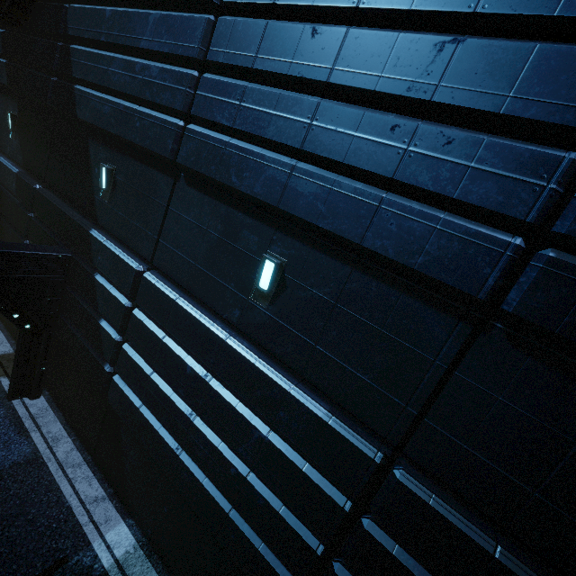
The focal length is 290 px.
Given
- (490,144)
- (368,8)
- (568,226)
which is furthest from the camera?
(368,8)

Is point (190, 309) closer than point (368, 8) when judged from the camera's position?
No

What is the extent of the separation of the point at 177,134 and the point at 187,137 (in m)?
0.36

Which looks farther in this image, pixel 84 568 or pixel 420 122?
pixel 84 568

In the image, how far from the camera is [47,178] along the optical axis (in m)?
9.04

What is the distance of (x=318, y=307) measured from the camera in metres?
4.50

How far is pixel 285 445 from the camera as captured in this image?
4.68 metres

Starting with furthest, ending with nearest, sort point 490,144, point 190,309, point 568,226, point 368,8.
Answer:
point 190,309 → point 368,8 → point 490,144 → point 568,226

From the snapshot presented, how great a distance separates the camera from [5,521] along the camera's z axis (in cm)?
624

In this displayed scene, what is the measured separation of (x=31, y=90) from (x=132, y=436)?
10805 millimetres

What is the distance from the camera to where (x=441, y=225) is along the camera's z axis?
11.3ft

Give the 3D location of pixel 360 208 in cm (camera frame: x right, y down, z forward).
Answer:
(98, -108, 391)

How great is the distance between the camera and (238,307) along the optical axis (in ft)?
17.4

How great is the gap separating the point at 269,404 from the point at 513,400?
10.8ft

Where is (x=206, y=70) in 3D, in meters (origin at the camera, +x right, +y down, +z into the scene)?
(-1.57, -4.19, 5.55)

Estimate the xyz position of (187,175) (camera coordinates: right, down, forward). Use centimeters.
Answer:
(-205, -229, 589)

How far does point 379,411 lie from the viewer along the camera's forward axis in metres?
4.06

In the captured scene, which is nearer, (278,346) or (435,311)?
(435,311)

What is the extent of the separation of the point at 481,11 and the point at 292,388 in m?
5.29

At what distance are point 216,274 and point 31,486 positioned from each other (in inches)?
281

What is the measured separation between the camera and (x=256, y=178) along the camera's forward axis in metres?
4.77

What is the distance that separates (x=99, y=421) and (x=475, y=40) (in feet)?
35.1

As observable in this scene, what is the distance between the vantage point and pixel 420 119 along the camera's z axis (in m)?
3.60
